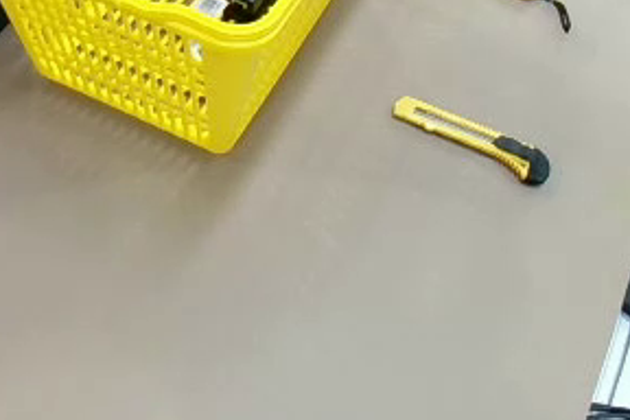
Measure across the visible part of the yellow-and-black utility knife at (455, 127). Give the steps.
Actual size ≈ 14.6 cm
Opposite edges: (398, 98), (548, 174)
Size in the image = √((548 - 398)² + (174 - 98)²) = 168 px
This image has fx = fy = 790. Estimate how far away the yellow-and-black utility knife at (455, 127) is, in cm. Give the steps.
Depth = focal length · actual size / size in the image = 790 · 14.6 / 168 = 68.7 cm
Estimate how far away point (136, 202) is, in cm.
61.7
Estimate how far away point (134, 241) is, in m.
0.601
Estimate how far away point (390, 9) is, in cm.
73.2
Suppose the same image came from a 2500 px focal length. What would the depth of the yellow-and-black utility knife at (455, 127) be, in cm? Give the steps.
Depth = focal length · actual size / size in the image = 2500 · 14.6 / 168 = 217.3 cm
